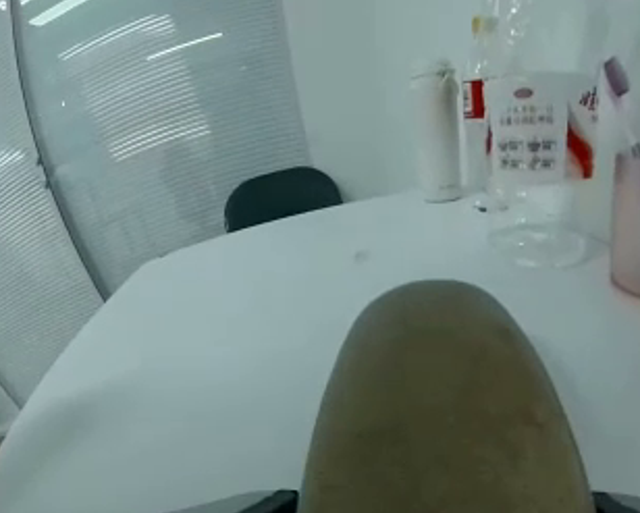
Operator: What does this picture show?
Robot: It shows a white table with bottles and other containers near the wall, a dark chair behind it, and a large rounded brownish object in the foreground.
Operator: The point seen at (439, 478) is it farther from camera than the point at (233, 308)?
Robot: No
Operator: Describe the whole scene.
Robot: A white table fills much of the view, with a smooth, rounded, brownish object close to the camera at the bottom. Several bottles and containers stand toward the right, near a white wall. Behind the table are a dark chair and glass panels with blinds, which reflect the ceiling lights.
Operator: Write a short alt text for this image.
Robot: A white table with bottles at the back and a rounded brownish object up close.
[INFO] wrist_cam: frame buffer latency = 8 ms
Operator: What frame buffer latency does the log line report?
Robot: The log line reports a frame buffer latency of 8 ms.
